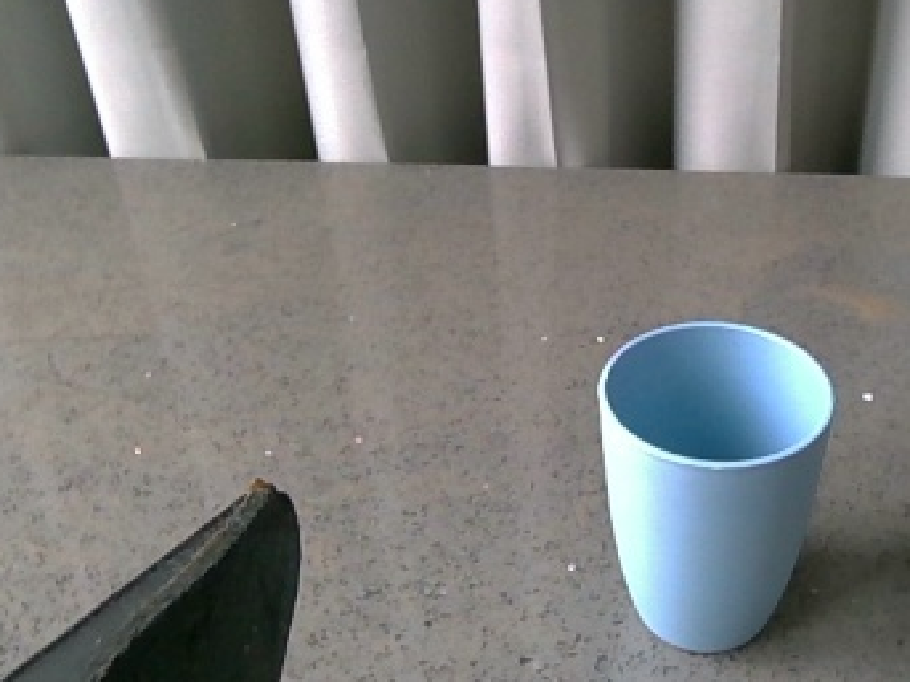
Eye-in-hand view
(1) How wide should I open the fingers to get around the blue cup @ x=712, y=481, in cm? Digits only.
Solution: 6.9
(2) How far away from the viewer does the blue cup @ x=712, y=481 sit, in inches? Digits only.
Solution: 12.6
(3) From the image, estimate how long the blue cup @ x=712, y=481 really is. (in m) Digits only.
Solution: 0.119
